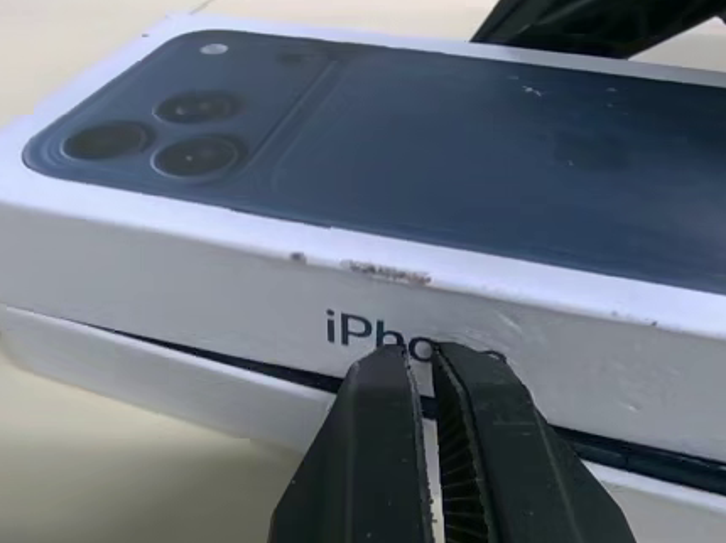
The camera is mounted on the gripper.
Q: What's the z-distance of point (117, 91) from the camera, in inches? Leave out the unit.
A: 5.8
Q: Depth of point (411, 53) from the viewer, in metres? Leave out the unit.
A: 0.159
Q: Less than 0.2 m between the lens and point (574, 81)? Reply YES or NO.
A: YES
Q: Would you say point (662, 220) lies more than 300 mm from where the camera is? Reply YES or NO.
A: NO
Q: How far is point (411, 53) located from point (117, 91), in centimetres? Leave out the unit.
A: 6.7
